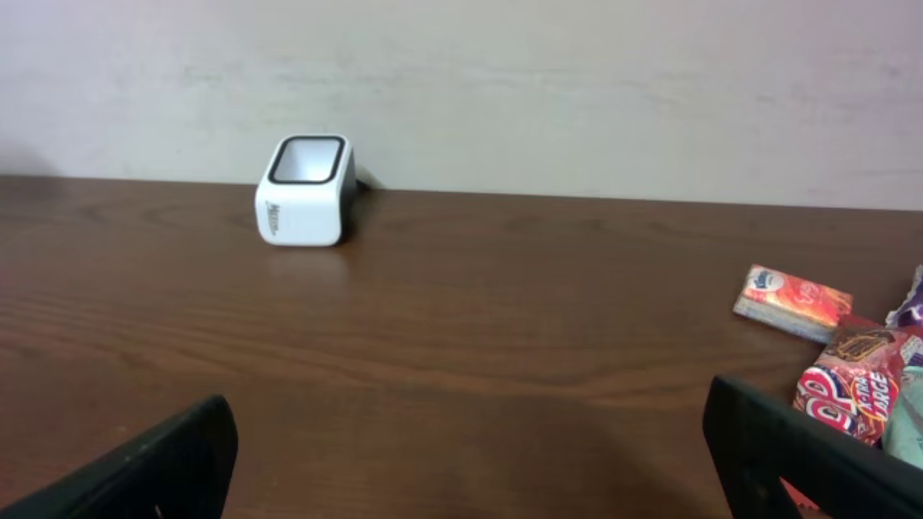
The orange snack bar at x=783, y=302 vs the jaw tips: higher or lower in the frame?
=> higher
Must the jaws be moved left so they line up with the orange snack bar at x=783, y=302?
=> no
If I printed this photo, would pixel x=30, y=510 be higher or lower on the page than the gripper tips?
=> lower
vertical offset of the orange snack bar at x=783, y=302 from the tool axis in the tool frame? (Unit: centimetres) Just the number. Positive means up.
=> -11
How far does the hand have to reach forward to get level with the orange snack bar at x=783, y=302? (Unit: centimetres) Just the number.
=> 25
